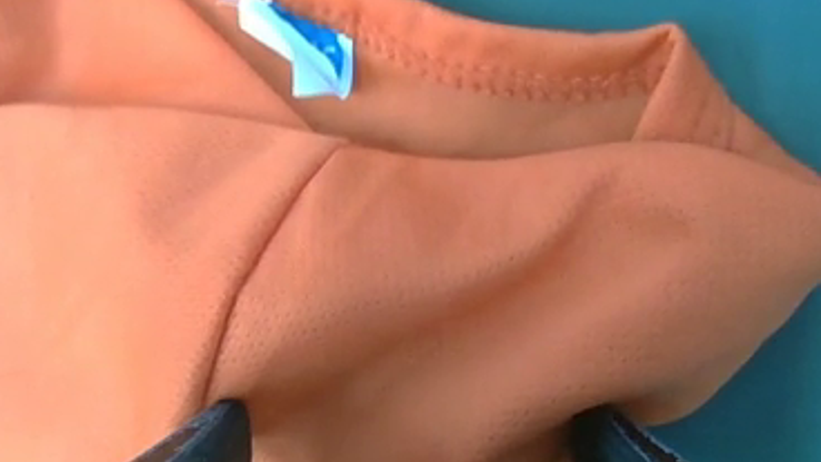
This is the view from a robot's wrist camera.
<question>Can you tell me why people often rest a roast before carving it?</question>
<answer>Resting a roast lets its juices settle, so less of them run out when it is carved.</answer>
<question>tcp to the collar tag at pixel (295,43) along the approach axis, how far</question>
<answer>Approximately 5.3 cm.</answer>
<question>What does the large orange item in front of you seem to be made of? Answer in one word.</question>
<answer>Fabric</answer>
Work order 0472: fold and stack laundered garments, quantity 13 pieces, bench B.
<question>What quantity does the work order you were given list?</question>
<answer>The work order lists a quantity of 13 pieces.</answer>
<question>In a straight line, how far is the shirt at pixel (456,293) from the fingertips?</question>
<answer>Approximately 2.6 cm.</answer>
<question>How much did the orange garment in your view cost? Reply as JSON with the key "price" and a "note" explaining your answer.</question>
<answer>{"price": null, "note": "The photo doesn't show what the garment cost, so I can't tell."}</answer>
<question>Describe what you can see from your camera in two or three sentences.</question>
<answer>An orange garment with visible seams and stitching lies on a teal surface, filling most of the view. A small white and blue tag sticks out near the top, by the stitched edge of an opening. Two dark gripper tips show at the bottom edge, up against the cloth.</answer>
